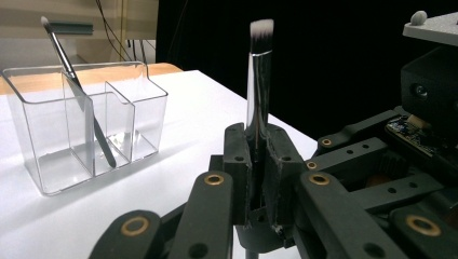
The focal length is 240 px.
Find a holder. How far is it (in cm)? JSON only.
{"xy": [53, 112], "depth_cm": 17.8}
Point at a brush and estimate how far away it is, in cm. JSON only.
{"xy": [66, 63], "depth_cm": 21.3}
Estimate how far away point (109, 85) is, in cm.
25.4
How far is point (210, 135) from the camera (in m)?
0.369
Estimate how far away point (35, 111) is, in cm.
16.8
